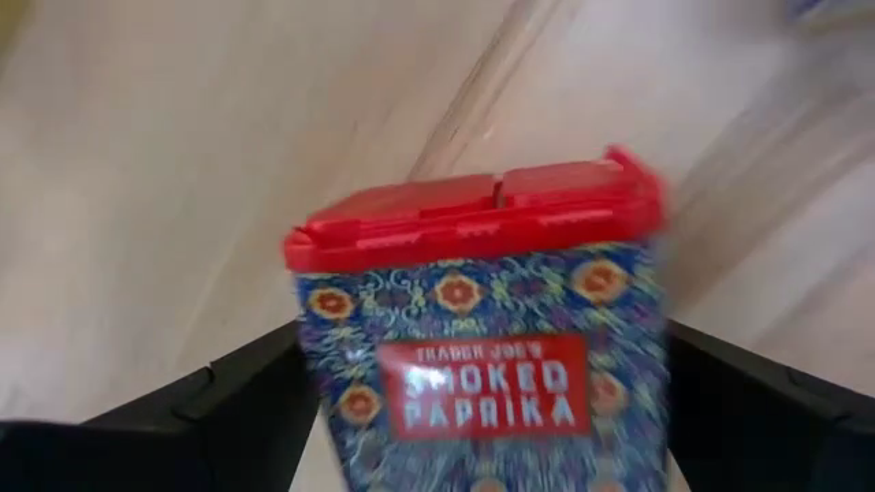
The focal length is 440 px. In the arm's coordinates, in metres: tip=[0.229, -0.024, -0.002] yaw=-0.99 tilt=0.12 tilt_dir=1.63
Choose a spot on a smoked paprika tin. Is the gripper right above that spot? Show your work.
Smoked paprika tin: pixel (479, 369)
Where the gripper would land: (482, 327)
Gap right in the image ≈ 0.000 m
Gap up in the image ≈ 0.007 m, ignoring height (the point only appears below the landing spot because of the viewpoint)
Image right, in the arm's axes = (cos(yaw), sin(yaw)) = (cos(-0.99), sin(-0.99)) = (0.549, -0.836)
Image up, in the arm's axes = (-sin(yaw), cos(yaw)) = (0.836, 0.549)
Move = gap right × image right + gap up × image up = 0.000 × (0.549, -0.836) + 0.007 × (0.836, 0.549) = (0.006, 0.004) m
New position = tip + move = (0.229, -0.024) + (0.006, 0.004) = (0.235, -0.020) m
Distance to move = √(0.006² + 0.004²) = 0.007 m
Lined up (within 0.02 m)? 0.007 < 0.02, so yes
